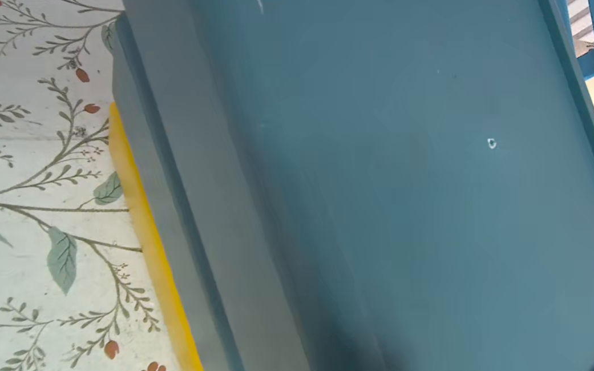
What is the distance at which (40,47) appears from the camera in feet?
0.998

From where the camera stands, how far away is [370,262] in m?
0.104

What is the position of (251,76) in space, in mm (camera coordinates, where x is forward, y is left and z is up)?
(102, 11, 25)

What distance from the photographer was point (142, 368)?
10.55 inches

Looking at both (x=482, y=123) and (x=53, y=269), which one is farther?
(x=53, y=269)

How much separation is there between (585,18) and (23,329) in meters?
0.559

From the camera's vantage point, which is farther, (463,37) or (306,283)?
(463,37)

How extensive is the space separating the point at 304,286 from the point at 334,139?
41 millimetres

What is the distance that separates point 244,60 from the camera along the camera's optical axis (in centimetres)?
10.3

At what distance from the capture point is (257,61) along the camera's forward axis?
0.344ft

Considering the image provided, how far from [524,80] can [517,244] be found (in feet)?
0.251

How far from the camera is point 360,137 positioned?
0.116 m

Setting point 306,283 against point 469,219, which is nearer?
point 306,283

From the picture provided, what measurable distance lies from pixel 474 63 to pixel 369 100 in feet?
0.203

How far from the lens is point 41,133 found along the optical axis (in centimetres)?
28.8

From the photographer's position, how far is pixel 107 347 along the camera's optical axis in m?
0.265

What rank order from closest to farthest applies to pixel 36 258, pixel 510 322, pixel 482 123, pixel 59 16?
pixel 510 322, pixel 482 123, pixel 36 258, pixel 59 16

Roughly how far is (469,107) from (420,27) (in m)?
0.034

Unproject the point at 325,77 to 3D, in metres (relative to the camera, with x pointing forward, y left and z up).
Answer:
(0.116, -0.009, 0.029)

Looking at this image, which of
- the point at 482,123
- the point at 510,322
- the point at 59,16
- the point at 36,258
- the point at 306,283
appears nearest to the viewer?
the point at 306,283

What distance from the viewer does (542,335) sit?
0.123 metres

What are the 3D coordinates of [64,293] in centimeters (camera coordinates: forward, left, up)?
(26.5, 14.1, -6.4)
